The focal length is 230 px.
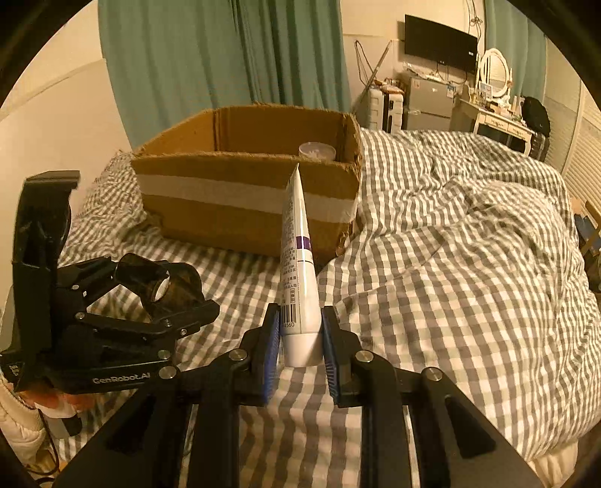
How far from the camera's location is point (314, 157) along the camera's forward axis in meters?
0.344

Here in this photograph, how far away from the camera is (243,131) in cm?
39.8

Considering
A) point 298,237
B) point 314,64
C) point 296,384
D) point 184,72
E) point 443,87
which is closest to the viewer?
point 298,237

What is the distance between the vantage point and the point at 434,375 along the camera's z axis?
60 mm

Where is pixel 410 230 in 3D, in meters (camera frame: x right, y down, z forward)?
(0.162, -0.032, 0.312)

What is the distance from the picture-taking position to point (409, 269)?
250mm

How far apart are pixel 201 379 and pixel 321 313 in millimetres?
64

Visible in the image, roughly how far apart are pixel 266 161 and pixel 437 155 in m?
0.532

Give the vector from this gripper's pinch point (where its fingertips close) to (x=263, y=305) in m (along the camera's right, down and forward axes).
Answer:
(-0.046, 0.030, 0.150)

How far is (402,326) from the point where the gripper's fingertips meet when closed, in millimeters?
92

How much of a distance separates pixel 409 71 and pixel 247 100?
60.39 inches

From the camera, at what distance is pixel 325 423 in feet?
0.363

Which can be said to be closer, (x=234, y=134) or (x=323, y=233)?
(x=323, y=233)

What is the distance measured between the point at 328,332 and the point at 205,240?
25.8cm

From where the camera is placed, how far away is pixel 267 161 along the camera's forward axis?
0.204 m

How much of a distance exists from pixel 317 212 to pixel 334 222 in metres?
0.022

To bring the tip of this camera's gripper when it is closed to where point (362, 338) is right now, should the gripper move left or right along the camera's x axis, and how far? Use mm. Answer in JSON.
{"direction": "right", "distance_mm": 48}

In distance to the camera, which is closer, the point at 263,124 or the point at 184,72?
the point at 263,124

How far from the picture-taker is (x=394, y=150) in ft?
1.534

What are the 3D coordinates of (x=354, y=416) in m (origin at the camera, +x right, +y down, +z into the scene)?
(0.033, 0.098, 0.111)

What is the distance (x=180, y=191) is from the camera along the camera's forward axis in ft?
0.775

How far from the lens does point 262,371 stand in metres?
0.071

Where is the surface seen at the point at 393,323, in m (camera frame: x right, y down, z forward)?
(0.076, 0.059, 0.172)

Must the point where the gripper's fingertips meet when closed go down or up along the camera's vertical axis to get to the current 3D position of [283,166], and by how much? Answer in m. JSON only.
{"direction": "up", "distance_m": 0.116}

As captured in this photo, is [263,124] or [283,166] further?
[263,124]

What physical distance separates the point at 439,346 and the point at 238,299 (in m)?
0.232

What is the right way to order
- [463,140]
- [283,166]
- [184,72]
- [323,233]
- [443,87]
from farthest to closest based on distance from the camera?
[443,87], [184,72], [463,140], [323,233], [283,166]
